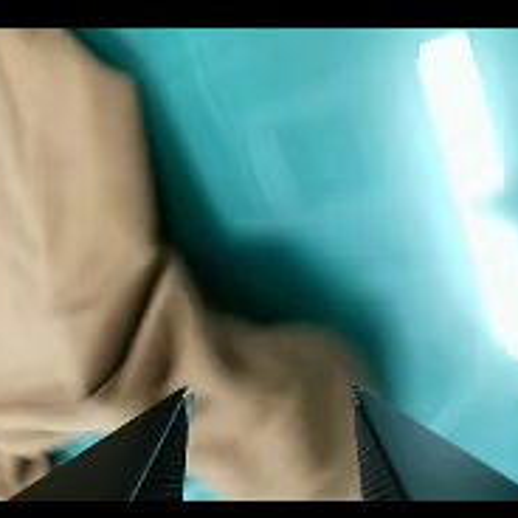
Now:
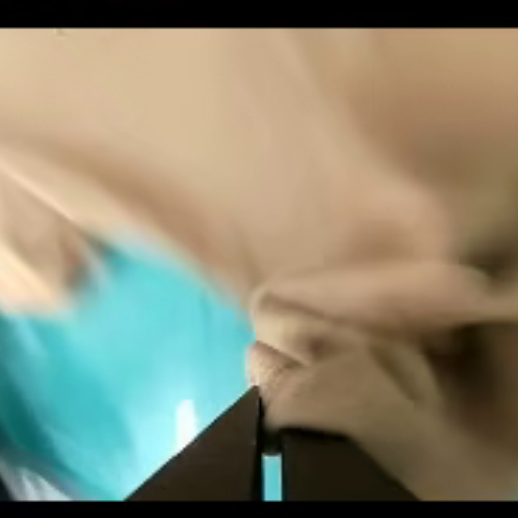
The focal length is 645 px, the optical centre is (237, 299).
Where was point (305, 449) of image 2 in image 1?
on the gripper
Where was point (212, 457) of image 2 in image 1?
on the gripper
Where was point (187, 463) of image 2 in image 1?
on the gripper
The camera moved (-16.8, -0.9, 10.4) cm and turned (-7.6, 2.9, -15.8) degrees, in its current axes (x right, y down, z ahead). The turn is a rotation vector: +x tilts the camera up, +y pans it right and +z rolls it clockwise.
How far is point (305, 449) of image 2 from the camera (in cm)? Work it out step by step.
Same point in image 1: it moves with the camera, so can't triangulate
Depth ≈ 15.0 cm
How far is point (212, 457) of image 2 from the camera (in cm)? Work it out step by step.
Same point in image 1: it moves with the camera, so can't triangulate
Depth ≈ 14.5 cm
